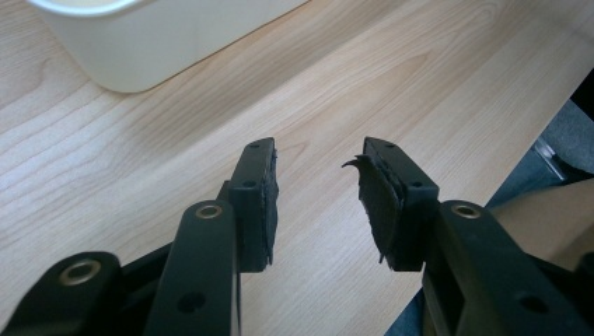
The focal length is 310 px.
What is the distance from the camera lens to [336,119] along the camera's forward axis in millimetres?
221

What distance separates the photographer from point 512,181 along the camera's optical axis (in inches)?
12.84

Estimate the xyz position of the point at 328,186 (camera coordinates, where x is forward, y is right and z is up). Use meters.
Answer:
(0.206, 0.021, -0.013)

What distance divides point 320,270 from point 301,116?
0.340ft

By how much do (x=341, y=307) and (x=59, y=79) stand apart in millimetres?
218

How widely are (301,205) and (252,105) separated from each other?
75 millimetres

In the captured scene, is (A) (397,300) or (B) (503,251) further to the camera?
(A) (397,300)

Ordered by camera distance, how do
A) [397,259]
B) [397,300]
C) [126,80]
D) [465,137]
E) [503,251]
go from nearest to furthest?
[503,251] < [397,259] < [126,80] < [397,300] < [465,137]

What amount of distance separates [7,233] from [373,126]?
0.741 ft

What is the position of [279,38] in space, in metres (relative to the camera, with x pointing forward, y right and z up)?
(0.226, -0.013, 0.097)

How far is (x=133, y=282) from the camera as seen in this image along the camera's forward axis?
2.63 inches

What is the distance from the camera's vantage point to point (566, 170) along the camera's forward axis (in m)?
1.070

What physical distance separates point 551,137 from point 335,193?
127.4cm

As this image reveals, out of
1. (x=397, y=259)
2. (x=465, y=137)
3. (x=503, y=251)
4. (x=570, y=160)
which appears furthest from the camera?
(x=570, y=160)

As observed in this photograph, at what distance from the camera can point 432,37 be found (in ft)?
0.884

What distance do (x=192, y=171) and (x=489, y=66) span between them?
0.277 metres

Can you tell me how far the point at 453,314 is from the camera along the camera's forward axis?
2.64 inches

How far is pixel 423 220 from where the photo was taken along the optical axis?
80 millimetres

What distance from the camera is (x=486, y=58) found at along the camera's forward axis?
28.1cm

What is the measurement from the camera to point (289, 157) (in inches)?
8.02

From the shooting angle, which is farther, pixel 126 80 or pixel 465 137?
pixel 465 137

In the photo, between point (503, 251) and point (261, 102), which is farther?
point (261, 102)

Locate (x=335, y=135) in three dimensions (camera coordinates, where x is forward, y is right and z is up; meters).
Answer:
(0.217, 0.027, 0.024)
